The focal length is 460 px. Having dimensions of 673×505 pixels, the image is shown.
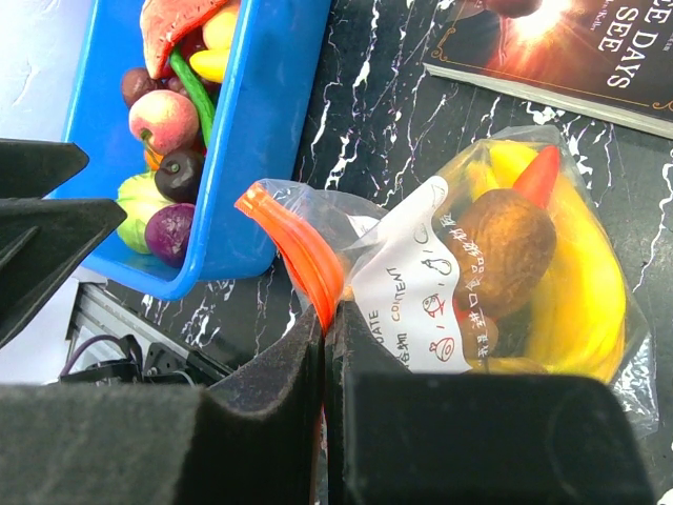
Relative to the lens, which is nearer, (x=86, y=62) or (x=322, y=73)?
(x=322, y=73)

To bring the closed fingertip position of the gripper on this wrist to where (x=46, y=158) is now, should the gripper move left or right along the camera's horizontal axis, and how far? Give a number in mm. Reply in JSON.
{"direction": "left", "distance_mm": 163}

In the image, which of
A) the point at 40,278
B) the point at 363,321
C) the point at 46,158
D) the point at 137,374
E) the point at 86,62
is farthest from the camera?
the point at 86,62

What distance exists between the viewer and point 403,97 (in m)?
0.430

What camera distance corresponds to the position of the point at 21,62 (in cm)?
59.9

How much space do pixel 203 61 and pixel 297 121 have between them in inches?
5.45

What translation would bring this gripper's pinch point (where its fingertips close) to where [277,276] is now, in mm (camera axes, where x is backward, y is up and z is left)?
(-347, -7, 61)

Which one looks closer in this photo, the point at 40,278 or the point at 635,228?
the point at 40,278

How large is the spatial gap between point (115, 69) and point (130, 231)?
212mm

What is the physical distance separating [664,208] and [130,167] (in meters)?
0.580

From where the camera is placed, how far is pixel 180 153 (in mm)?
495

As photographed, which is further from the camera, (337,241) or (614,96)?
(614,96)

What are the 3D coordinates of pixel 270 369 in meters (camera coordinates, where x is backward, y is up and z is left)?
(-0.090, -0.023, 0.013)

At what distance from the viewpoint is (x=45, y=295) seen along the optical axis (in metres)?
0.205

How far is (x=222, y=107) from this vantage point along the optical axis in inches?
15.17

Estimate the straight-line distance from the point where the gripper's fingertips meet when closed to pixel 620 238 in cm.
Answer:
25.6

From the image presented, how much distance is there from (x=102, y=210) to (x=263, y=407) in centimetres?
17.8

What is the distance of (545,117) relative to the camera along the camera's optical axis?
0.349 meters

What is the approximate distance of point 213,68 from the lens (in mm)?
512

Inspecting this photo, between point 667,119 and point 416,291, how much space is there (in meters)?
0.240

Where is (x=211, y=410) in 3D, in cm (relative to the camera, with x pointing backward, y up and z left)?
(-4.1, -1.4, 1.1)

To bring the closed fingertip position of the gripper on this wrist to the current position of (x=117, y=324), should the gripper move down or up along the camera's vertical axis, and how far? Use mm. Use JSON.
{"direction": "down", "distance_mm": 86}

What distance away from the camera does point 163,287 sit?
400 millimetres

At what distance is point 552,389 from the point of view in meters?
0.033

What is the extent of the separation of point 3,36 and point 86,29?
0.374ft

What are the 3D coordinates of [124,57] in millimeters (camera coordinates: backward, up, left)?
(-576, 243, 264)

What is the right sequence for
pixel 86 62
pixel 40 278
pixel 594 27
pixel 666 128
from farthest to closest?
pixel 86 62, pixel 594 27, pixel 666 128, pixel 40 278
